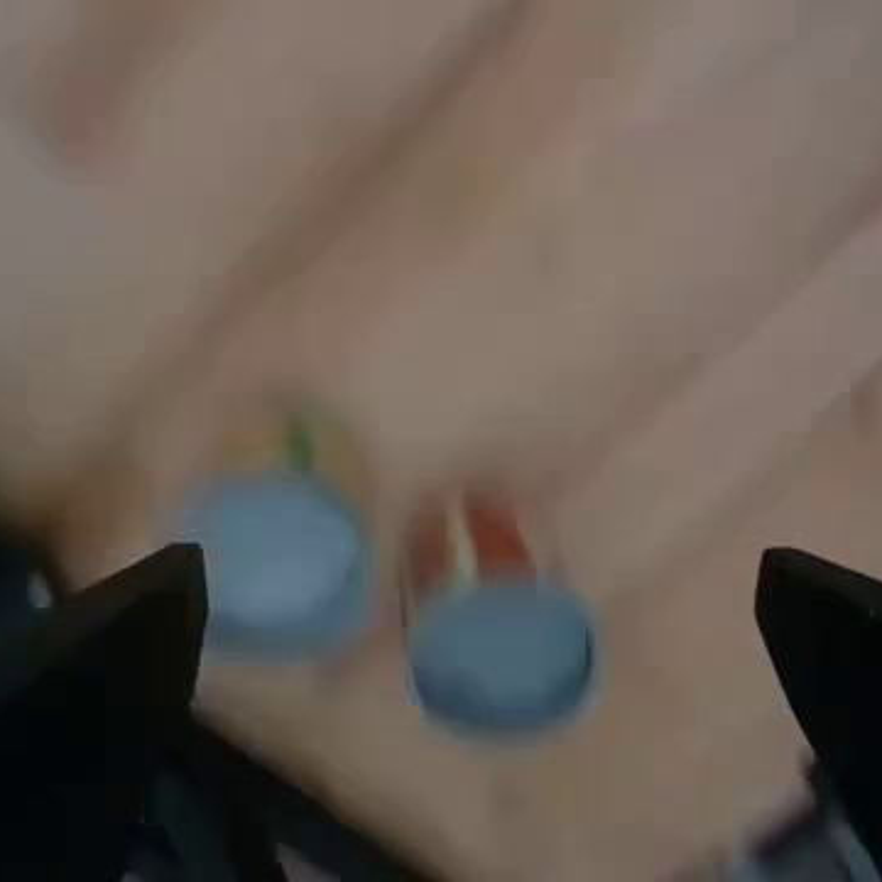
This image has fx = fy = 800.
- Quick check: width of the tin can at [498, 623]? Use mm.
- ~60 mm
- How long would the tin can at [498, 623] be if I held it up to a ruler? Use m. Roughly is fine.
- ~0.09 m
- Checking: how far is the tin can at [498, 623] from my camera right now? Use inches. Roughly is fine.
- ~10 in
